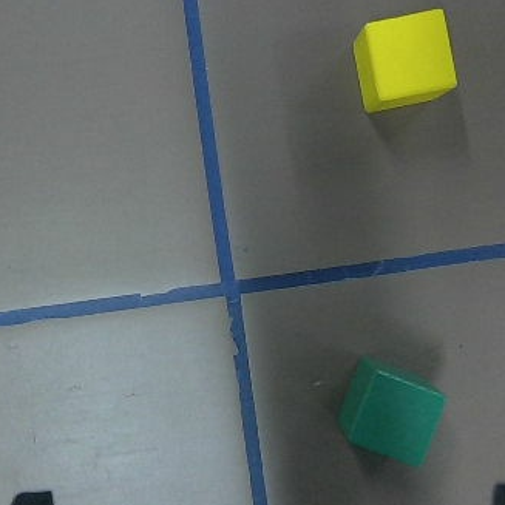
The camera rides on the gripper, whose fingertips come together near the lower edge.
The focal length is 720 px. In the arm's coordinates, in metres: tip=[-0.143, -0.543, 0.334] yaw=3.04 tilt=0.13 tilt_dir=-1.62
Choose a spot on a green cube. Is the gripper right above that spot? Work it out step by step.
Green cube: pixel (391, 410)
Where the gripper would land: (238, 337)
Error right in the image ≈ 0.094 m
Error up in the image ≈ -0.042 m
Image right, in the arm's axes = (cos(yaw), sin(yaw)) = (cos(3.04), sin(3.04)) = (-0.995, 0.101)
Image up, in the arm's axes = (-sin(yaw), cos(yaw)) = (-0.101, -0.995)
Move = error right * image right + error up * image up = 0.094 * (-0.995, 0.101) + (-0.042) * (-0.101, -0.995) = (-0.089, 0.051) m
New position = tip + move = (-0.143, -0.543) + (-0.089, 0.051) = (-0.232, -0.492) m
Distance to move = sqrt((-0.089)^2 + 0.051^2) = 0.103 m
Lined up (within 0.02 m)? 0.103 >= 0.02, so no
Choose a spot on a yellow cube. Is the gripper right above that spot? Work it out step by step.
Yellow cube: pixel (405, 65)
Where the gripper would land: (238, 337)
Error right in the image ≈ 0.105 m
Error up in the image ≈ 0.171 m
Image right, in the arm's axes = (cos(yaw), sin(yaw)) = (cos(3.04), sin(3.04)) = (-0.995, 0.101)
Image up, in the arm's axes = (-sin(yaw), cos(yaw)) = (-0.101, -0.995)
Move = error right * image right + error up * image up = 0.105 * (-0.995, 0.101) + 0.171 * (-0.101, -0.995) = (-0.122, -0.160) m
New position = tip + move = (-0.143, -0.543) + (-0.122, -0.160) = (-0.265, -0.703) m
Distance to move = sqrt((-0.122)^2 + (-0.160)^2) = 0.201 m
Lined up (within 0.02 m)? 0.201 >= 0.02, so no
